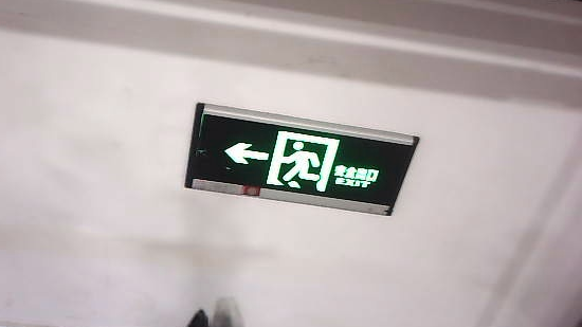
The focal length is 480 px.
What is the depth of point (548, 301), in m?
1.029
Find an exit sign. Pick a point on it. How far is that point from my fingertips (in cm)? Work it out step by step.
Where the fingertips would meet: at (204, 325), depth ≈ 9.6 cm
Exit sign: at (247, 152), depth ≈ 82.6 cm
Forward = object depth - fingertip depth = 82.6 - 9.6 = 73.0 cm
Right of the fingertips ≈ 0.5 cm
Down from the fingertips ≈ -1.2 cm
Distance = √(forward² + right² + down²) = √(73.0² + 0.5² + (-1.2)²) = 73.0 cm
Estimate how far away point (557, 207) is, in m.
0.908
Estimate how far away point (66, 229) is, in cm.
90.0
